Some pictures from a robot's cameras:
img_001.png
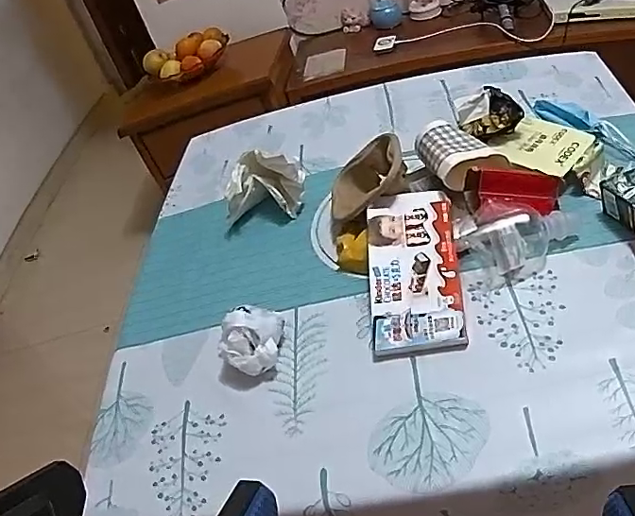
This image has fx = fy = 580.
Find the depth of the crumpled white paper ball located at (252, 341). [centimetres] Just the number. 52.7
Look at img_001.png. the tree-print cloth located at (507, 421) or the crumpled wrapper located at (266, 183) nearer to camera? tree-print cloth
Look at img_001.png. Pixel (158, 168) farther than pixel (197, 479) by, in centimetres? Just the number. 133.4
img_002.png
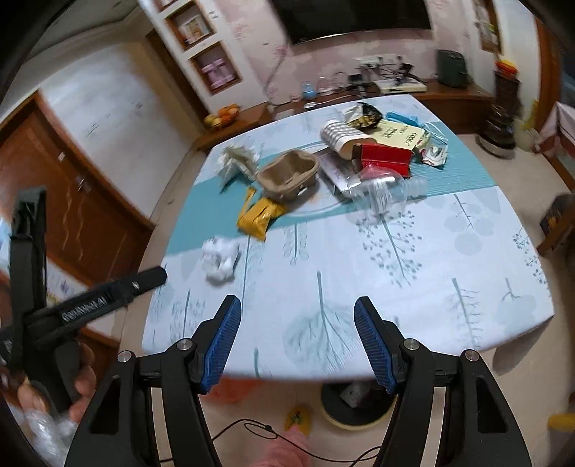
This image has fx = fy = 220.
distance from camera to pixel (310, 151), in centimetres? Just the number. 46.1
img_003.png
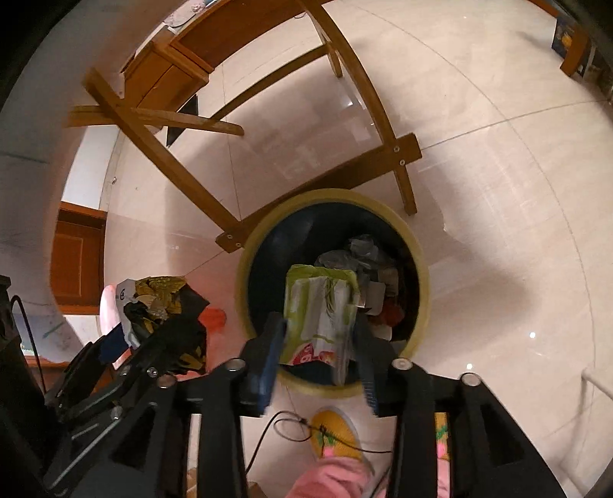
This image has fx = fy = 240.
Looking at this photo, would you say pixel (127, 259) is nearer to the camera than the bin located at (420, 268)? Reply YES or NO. NO
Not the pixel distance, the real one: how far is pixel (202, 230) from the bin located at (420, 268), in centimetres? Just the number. 73.3
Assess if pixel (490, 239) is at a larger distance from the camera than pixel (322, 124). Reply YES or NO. NO
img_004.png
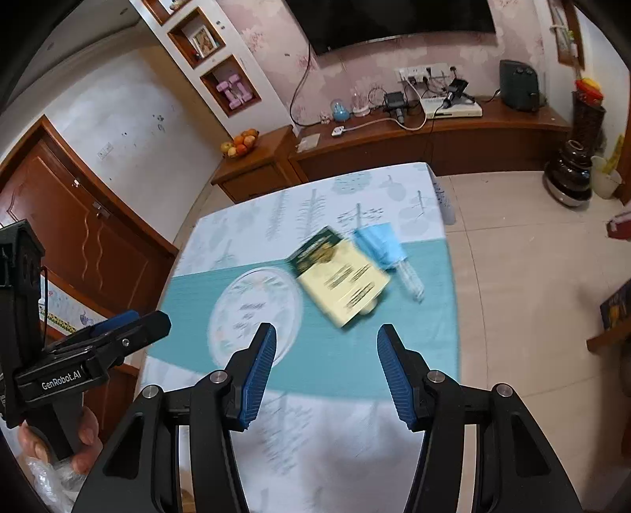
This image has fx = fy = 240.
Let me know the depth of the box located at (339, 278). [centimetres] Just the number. 35.5
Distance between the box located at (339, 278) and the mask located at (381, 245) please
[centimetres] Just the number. 8.6
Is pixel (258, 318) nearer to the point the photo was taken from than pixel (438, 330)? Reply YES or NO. NO
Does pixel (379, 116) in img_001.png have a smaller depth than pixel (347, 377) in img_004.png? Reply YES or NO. NO
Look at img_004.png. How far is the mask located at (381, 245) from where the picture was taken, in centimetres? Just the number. 37.4
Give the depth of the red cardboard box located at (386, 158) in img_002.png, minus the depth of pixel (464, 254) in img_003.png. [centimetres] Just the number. -12.3
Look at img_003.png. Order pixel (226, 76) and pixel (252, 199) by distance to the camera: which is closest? pixel (252, 199)
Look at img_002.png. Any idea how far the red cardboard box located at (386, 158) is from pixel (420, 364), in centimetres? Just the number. 30.6
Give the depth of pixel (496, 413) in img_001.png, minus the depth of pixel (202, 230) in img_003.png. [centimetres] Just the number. -33.2
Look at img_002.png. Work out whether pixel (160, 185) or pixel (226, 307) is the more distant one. pixel (160, 185)
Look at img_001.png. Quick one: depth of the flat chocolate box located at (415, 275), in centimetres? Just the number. 53.3
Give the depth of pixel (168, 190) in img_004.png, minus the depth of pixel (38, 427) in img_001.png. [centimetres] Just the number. 48.2
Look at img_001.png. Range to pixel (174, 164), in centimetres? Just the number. 179.2
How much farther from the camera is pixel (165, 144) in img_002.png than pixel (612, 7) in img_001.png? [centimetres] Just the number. 63.9
